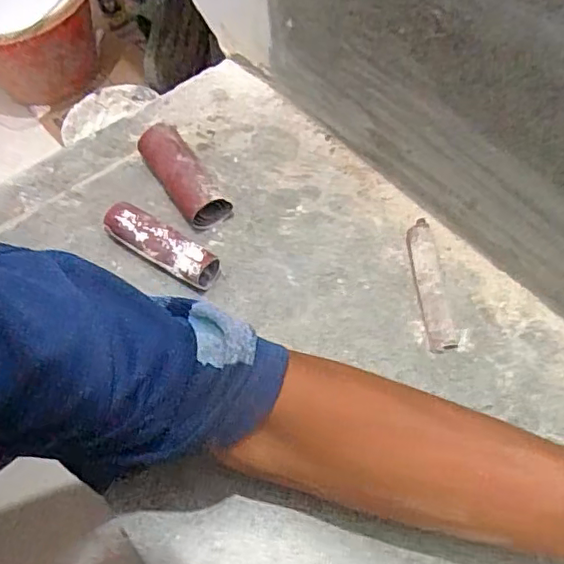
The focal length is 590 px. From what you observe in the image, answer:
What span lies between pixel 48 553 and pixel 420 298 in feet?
1.51

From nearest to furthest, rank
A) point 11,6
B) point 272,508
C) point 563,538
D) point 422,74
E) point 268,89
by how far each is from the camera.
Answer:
point 563,538
point 272,508
point 422,74
point 268,89
point 11,6

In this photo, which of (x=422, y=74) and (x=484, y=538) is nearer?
(x=484, y=538)

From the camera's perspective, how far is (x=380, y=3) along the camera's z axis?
1.323 ft

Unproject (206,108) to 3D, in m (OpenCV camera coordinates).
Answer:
(-0.072, -0.163, 0.557)

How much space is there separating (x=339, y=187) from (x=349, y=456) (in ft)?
0.88

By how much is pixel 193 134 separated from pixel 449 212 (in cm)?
23.7

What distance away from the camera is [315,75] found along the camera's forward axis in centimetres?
50.4

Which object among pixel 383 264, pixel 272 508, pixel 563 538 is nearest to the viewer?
pixel 563 538

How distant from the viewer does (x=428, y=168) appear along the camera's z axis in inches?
17.54

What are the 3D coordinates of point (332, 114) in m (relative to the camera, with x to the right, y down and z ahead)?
(0.043, -0.143, 0.513)

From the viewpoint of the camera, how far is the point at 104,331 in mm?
258

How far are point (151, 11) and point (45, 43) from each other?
18.3 cm

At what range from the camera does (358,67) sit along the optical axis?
0.45 m

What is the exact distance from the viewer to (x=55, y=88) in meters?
1.01

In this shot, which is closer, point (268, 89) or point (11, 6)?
point (268, 89)

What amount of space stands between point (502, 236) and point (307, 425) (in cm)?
22.5

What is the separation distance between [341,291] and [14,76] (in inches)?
30.44

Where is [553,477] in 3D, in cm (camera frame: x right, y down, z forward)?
(12.1, 8.8, 26.6)

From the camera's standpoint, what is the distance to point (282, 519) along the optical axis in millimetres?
342

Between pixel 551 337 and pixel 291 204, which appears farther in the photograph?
pixel 291 204

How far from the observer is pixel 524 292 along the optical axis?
1.417 feet

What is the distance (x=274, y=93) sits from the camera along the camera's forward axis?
566 millimetres
